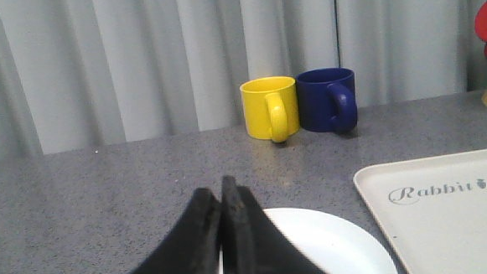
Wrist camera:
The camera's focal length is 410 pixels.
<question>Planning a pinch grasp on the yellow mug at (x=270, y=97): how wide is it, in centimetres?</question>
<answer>8.3 centimetres, roughly.</answer>
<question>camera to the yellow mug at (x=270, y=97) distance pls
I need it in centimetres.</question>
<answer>The depth is 61.2 centimetres.</answer>
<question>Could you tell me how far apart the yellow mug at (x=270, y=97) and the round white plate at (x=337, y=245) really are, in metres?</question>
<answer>Around 0.282 metres, point to point.</answer>
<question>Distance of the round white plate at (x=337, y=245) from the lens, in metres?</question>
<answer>The depth is 0.373 metres.</answer>
